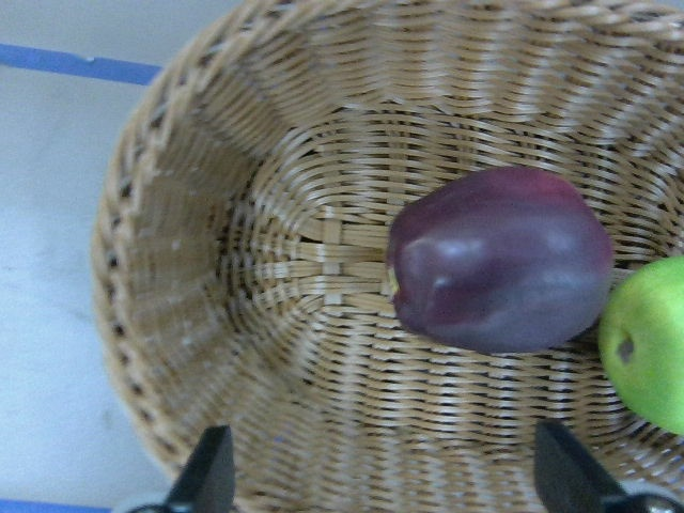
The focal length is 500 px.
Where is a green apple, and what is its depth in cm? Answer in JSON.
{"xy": [642, 320], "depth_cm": 21.9}
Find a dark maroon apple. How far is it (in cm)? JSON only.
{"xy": [499, 259], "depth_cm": 18.5}
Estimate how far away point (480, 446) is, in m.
0.271
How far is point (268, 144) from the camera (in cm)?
23.4
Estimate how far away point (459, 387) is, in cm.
26.5
